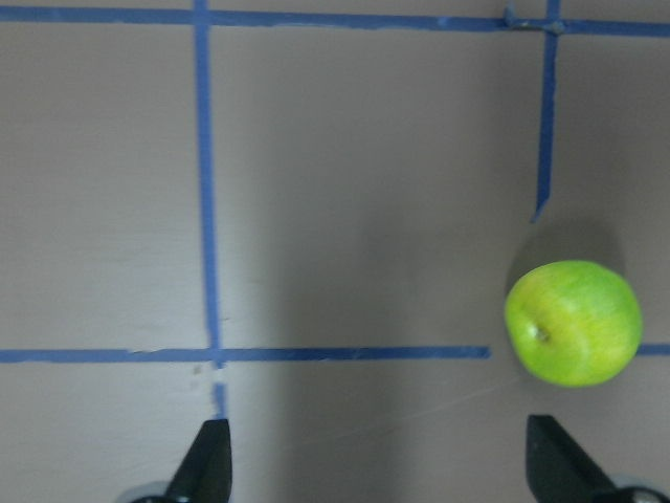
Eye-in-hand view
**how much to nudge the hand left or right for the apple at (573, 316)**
right by 139mm

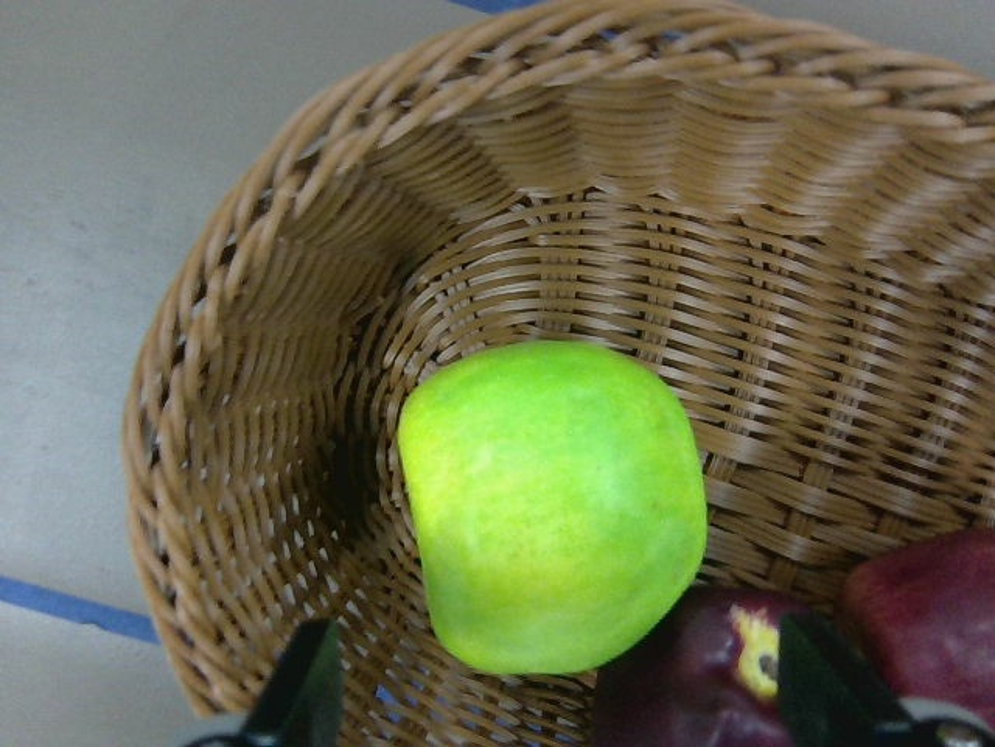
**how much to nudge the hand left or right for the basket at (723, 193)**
right by 53mm

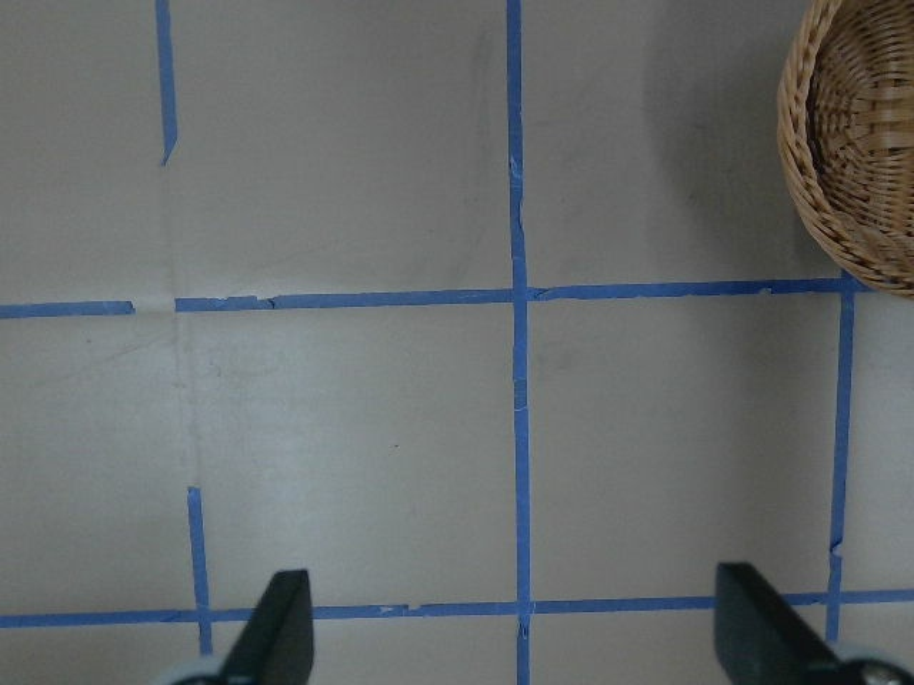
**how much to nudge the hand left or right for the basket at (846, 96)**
right by 249mm

